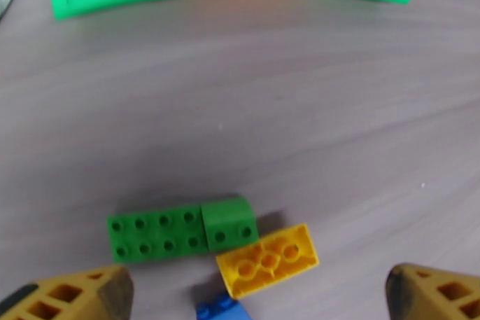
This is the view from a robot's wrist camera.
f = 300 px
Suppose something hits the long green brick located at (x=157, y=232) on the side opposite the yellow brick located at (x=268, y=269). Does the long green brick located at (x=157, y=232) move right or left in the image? Right
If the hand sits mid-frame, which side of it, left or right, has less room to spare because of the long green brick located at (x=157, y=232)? Left
